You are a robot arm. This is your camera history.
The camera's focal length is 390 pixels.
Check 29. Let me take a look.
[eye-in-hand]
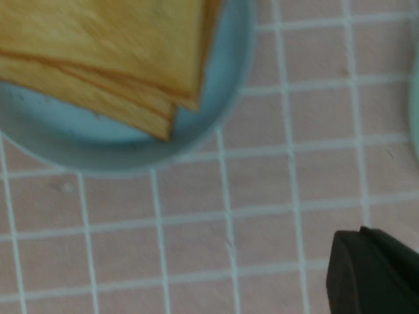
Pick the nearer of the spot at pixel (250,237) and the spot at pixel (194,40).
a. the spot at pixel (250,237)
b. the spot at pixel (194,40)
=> b
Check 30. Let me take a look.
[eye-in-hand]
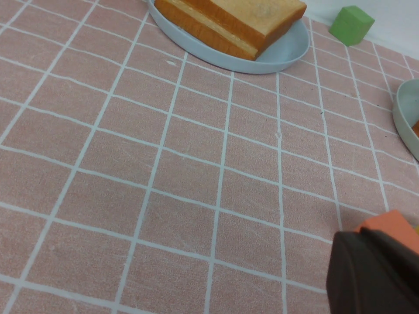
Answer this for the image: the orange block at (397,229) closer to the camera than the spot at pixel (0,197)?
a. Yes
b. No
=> b
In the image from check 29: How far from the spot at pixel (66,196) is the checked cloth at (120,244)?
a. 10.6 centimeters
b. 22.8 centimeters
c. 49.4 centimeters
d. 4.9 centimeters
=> d
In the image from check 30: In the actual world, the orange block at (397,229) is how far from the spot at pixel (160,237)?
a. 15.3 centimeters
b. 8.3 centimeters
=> a
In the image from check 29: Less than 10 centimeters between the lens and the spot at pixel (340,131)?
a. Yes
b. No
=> b
